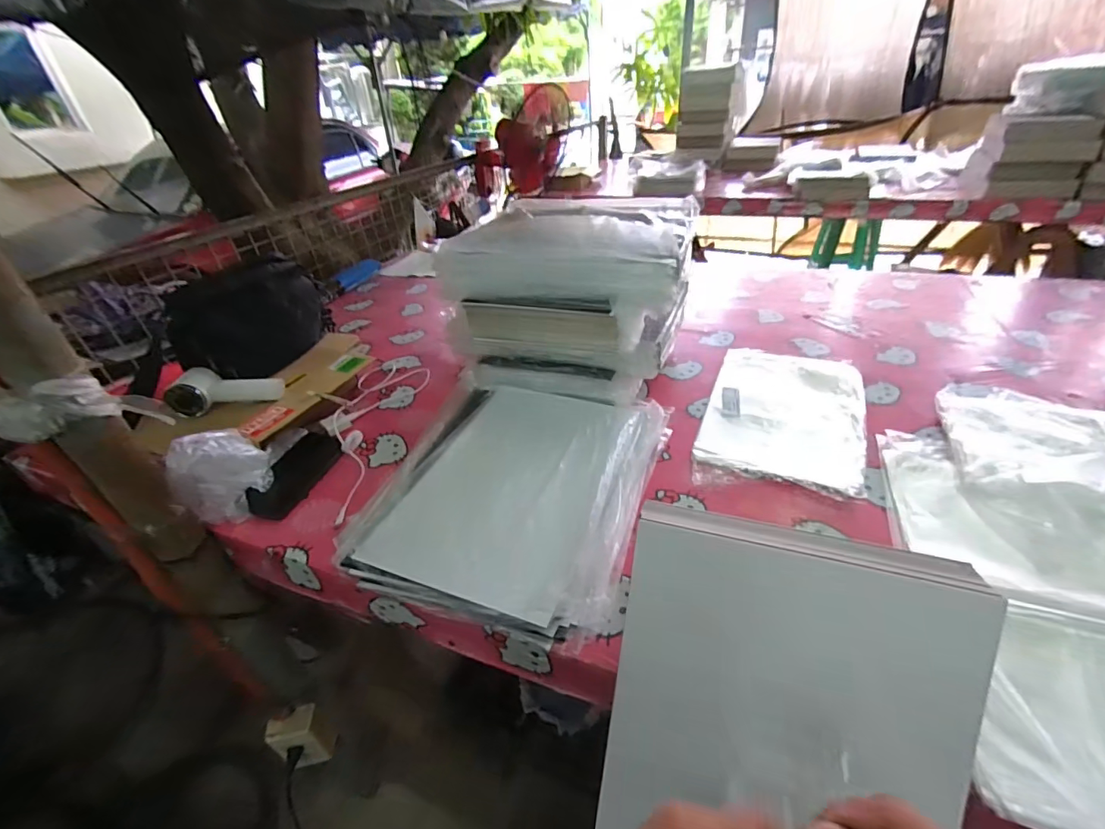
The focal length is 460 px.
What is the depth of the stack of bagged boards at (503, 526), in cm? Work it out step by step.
Edges: (341, 534), (610, 616)
True span ≈ 38.4 cm
Span in pixels = √((610 - 341)² + (616 - 534)²) = 281 px
Depth = focal length × true span / span in pixels = 460 × 38.4 / 281 = 62.9 cm
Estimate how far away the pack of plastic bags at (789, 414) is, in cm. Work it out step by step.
Edges: (693, 443), (866, 443)
True span ≈ 27.5 cm
Span in pixels = 866 - 693 = 173 px
Depth = focal length × true span / span in pixels = 460 × 27.5 / 173 = 73.1 cm
